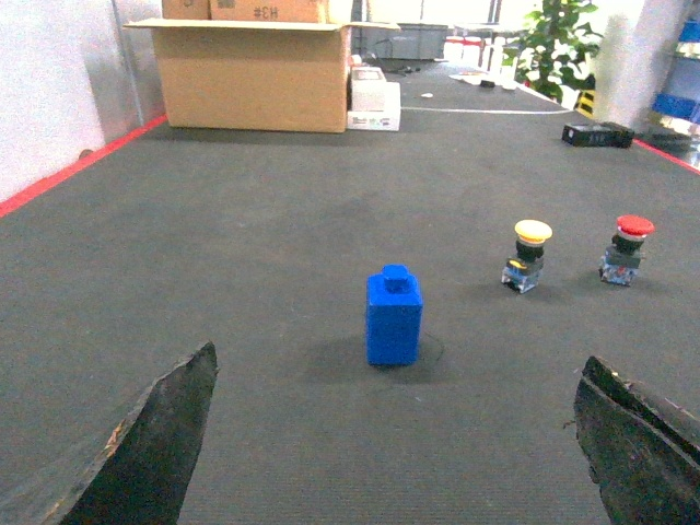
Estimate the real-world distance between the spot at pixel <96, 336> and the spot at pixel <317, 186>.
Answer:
About 47.4 centimetres.
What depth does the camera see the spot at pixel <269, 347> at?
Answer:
About 43.2 centimetres.
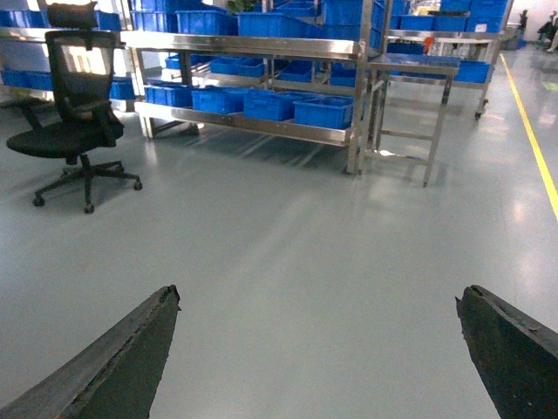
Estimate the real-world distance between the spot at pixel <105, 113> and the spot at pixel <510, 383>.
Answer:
About 232.8 centimetres.
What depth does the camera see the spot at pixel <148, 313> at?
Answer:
About 8.4 centimetres.
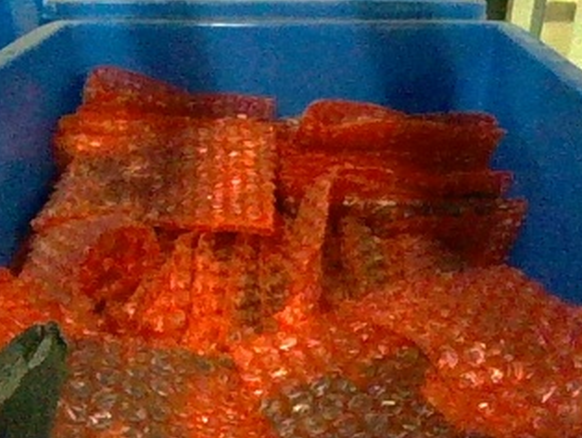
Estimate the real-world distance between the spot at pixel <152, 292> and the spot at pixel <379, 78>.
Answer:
About 29.1 centimetres.
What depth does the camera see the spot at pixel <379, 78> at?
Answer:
About 56.3 centimetres.
